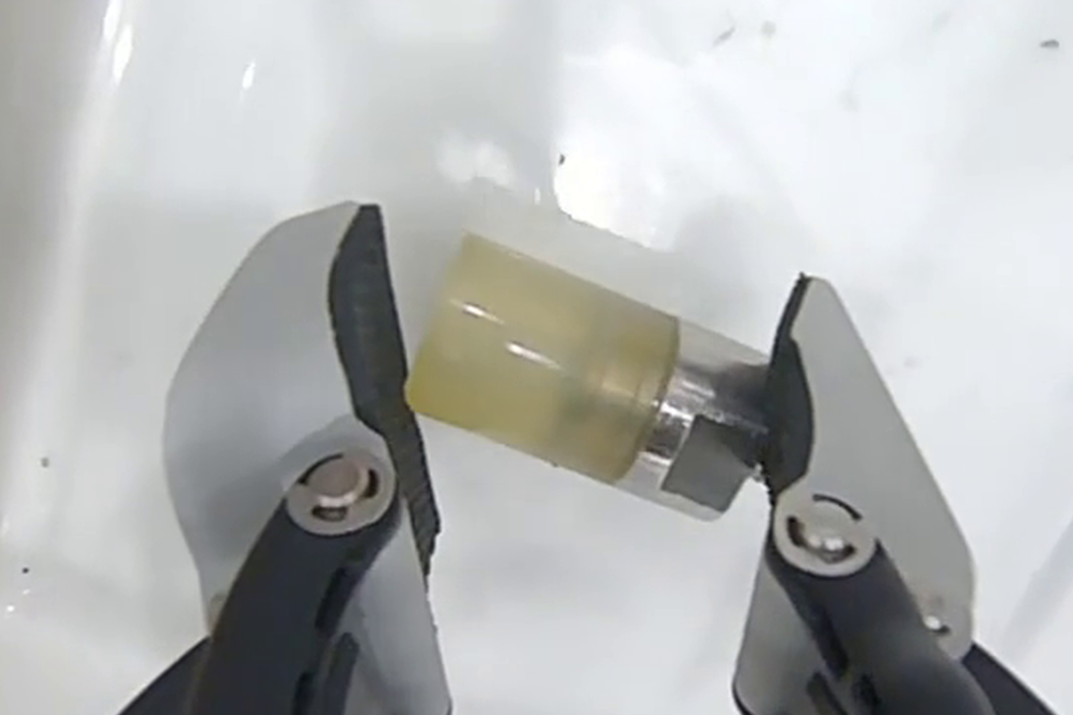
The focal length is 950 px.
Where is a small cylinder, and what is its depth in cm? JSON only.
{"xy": [541, 391], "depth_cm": 12.3}
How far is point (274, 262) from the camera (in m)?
0.12
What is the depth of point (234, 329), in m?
0.11
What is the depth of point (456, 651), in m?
0.16
